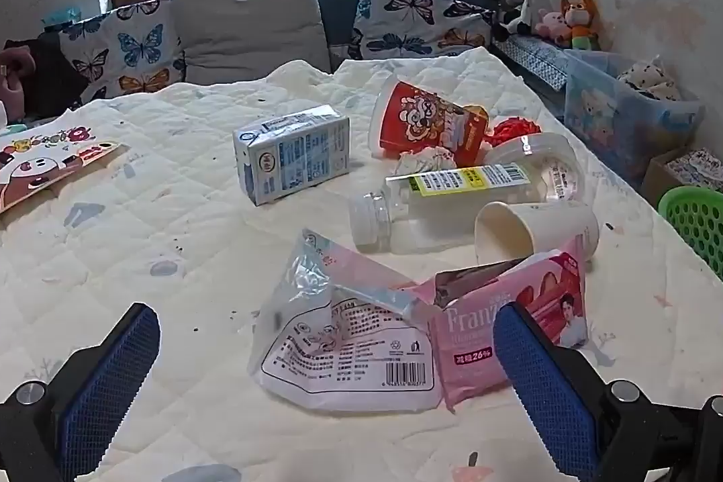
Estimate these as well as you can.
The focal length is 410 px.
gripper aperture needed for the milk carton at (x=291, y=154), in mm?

about 73 mm

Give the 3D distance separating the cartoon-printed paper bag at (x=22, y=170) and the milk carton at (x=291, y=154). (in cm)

about 38 cm

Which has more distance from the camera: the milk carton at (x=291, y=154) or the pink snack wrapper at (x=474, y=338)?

the milk carton

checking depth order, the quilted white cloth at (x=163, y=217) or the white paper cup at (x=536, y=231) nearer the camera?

the white paper cup

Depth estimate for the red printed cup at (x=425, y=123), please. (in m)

about 0.41 m

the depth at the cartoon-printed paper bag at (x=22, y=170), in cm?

about 44 cm

